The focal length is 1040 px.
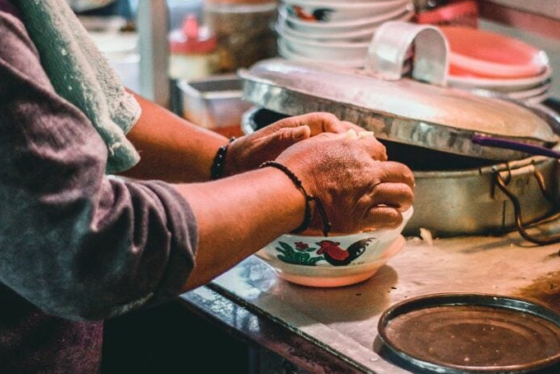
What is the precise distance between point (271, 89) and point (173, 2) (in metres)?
1.14

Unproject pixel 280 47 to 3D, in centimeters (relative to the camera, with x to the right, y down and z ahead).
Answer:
(0, -34, 256)

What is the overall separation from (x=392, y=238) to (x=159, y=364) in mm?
880

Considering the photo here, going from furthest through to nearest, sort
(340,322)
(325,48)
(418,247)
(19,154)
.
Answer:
1. (325,48)
2. (418,247)
3. (340,322)
4. (19,154)

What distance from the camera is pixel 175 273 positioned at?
1.26 m

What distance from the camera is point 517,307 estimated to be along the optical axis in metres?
1.51

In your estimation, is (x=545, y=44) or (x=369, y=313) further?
(x=545, y=44)

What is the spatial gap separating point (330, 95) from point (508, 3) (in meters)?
0.94

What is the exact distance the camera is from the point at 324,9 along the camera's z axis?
2397mm

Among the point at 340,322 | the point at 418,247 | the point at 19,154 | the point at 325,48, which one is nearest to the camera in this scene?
the point at 19,154

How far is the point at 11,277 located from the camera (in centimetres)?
117

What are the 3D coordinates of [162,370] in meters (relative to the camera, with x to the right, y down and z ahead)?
(-0.26, 0.41, 2.30)

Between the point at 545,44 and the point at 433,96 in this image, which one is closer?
the point at 433,96

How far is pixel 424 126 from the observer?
68.2 inches

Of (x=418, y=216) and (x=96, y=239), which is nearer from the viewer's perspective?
(x=96, y=239)

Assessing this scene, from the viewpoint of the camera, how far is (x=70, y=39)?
1.26 m

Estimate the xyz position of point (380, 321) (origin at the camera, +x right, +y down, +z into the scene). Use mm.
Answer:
(144, 192, 1479)

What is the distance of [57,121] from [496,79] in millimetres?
1302

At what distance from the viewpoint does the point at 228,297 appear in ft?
5.45

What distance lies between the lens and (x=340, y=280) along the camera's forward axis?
1647 mm

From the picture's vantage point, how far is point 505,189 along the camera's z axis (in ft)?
5.88

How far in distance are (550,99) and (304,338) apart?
145cm

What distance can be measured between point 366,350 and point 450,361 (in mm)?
121
